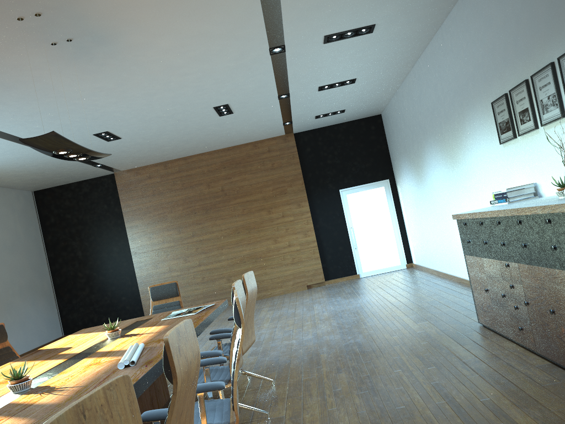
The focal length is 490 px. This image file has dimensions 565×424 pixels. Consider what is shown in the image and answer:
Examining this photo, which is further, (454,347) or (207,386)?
(454,347)

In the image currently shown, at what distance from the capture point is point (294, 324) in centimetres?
757

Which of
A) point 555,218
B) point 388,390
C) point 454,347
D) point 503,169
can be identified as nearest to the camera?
point 555,218

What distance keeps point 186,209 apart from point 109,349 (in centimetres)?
802

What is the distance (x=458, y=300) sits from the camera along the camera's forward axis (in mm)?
6834

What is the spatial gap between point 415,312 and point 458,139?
2491 millimetres

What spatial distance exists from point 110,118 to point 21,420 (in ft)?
19.8

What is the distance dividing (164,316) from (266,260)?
630 centimetres

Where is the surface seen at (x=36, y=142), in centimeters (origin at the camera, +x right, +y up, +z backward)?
(-202, 75, -401)

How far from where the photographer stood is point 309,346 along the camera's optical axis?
599cm

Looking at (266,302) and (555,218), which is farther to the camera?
(266,302)

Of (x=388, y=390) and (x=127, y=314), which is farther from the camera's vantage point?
(x=127, y=314)

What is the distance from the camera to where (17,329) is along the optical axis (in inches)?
404

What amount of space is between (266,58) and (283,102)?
236 cm

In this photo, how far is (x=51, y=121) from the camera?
7.12 metres

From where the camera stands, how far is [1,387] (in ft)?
10.8

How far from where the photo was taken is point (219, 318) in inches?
390

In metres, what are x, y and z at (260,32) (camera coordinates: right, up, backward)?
(-0.25, 2.30, -5.56)

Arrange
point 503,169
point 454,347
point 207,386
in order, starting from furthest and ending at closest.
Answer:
1. point 503,169
2. point 454,347
3. point 207,386

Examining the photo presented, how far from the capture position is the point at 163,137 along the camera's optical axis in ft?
31.0

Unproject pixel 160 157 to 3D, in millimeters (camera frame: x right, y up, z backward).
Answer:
(-2787, 1767, -11147)

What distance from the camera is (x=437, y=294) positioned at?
756cm

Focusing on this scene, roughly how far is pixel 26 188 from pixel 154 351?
9.74 m
